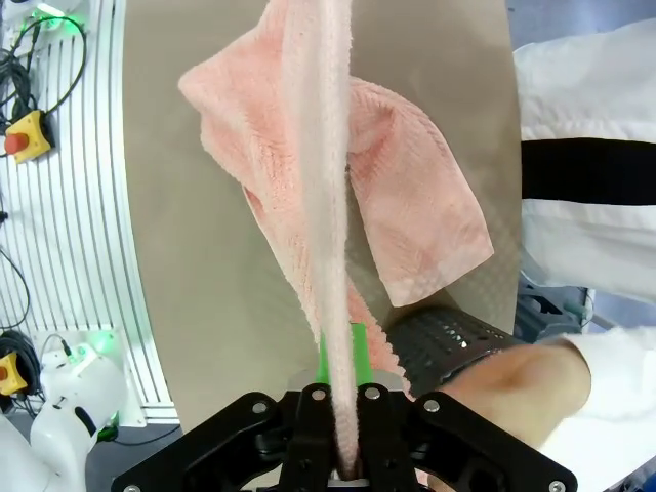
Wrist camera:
depth to the point at (494, 340): 38 centimetres
the point at (96, 173) z-depth: 58 centimetres
sensor-to-point at (57, 157) distance: 56 centimetres
larger camera distance the point at (207, 398) or the point at (144, 41): the point at (207, 398)
the point at (417, 97) distance from lens: 49 centimetres
Distance (the point at (57, 157), the point at (129, 54)): 29 centimetres
camera-to-point at (129, 54) distance: 42 centimetres
